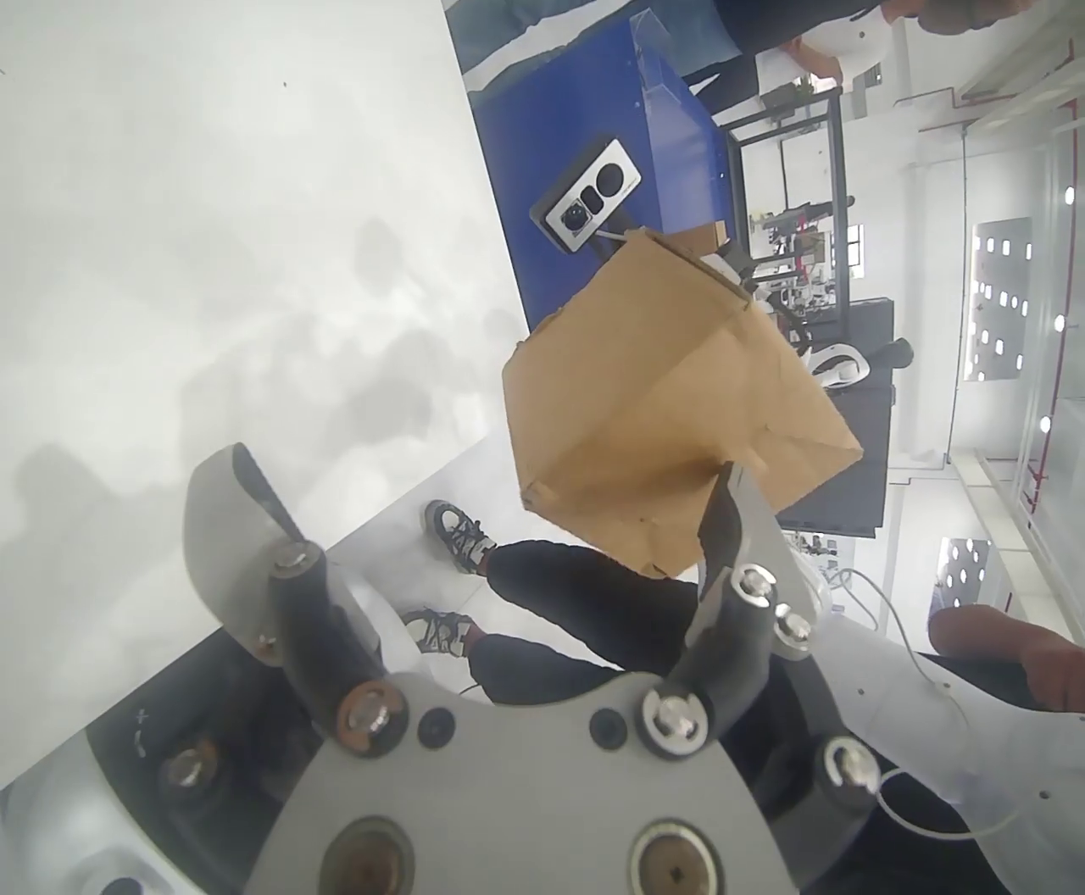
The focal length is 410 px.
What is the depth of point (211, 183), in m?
0.253
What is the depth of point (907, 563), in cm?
508.7
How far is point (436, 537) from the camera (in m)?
1.304
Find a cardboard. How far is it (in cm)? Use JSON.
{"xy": [661, 377], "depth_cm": 10.6}
